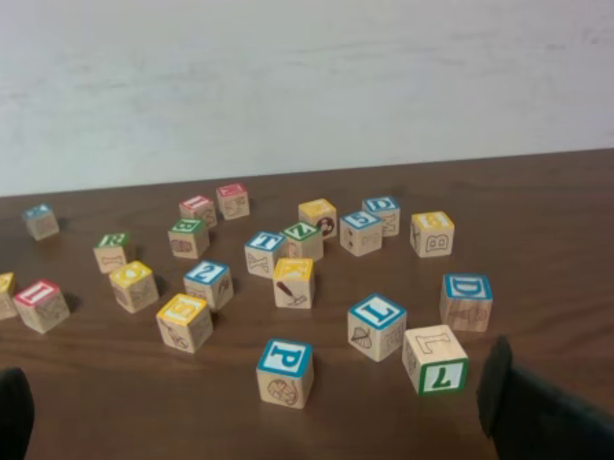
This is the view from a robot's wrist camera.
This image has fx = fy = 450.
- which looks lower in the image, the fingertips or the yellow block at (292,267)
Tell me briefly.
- In the image, the fingertips appear lower than the yellow block at (292,267).
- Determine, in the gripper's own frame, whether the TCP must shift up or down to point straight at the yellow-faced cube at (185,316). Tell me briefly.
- The gripper should go down.
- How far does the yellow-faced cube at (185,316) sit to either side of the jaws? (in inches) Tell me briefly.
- Something like 2.1 inches left.
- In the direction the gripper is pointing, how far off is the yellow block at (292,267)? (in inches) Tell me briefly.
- 10.1 inches.
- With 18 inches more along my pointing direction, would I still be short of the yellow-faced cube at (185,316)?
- Nope.
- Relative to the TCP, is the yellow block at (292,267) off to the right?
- Yep.
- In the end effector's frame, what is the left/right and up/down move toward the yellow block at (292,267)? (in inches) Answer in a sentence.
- It's 1.2 inches right and 3.9 inches down in the gripper's frame.
